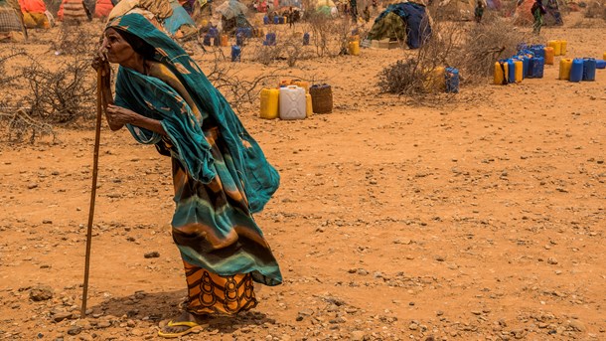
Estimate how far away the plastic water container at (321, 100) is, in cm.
842.2
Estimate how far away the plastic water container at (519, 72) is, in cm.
1025.0
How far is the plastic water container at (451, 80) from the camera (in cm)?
943.8
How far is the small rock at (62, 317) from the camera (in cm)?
368.2
